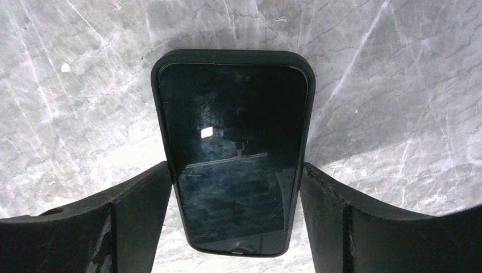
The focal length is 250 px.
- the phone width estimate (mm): 75
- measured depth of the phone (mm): 115
